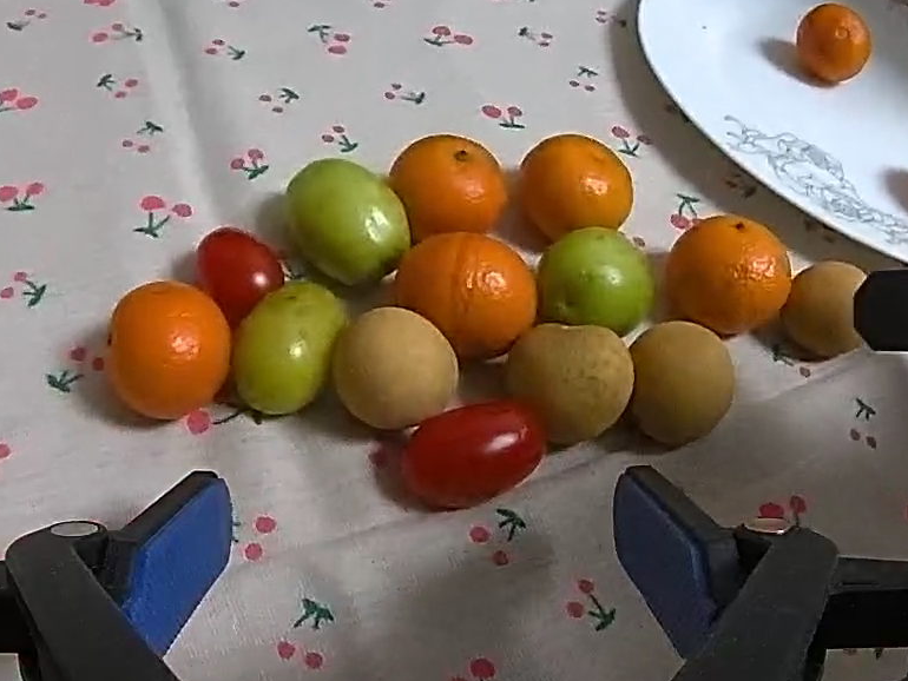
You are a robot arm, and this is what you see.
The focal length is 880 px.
### Is the red cherry tomato at column 472, row 454 wider than 0.035m across?
no

### Is the measured width of the tan round fruit at column 395, row 368 below 0.01m?
no

### how far and which way, in camera directions (left/right, up/down, forward/back), is the tan round fruit at column 395, row 368 from the red cherry tomato at column 472, row 454?
0.016m to the left; 0.017m up; 0.006m forward

